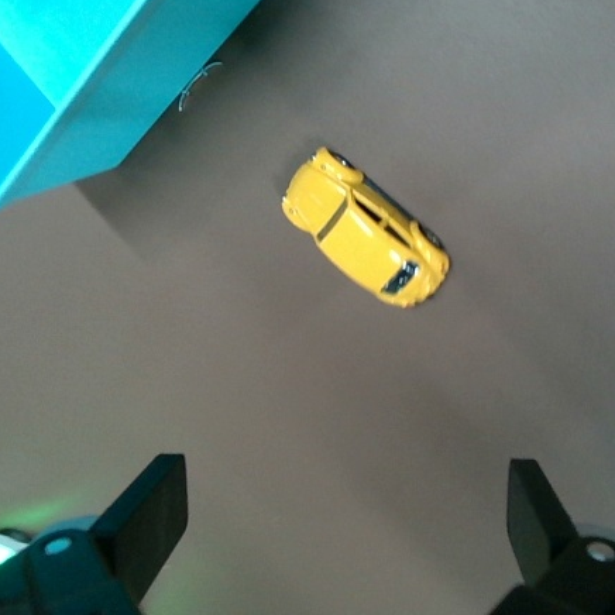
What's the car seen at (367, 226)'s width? about 51 mm
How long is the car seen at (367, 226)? about 105 mm
